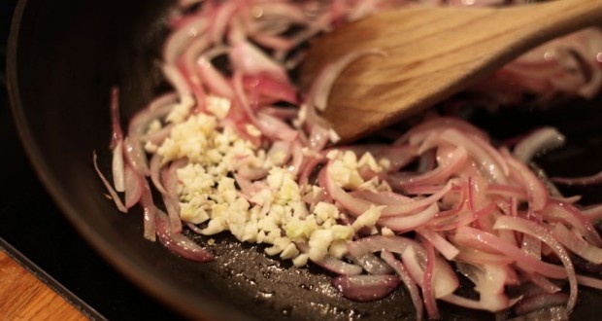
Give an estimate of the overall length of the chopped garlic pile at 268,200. 96 mm.
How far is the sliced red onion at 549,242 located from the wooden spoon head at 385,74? 97 mm.
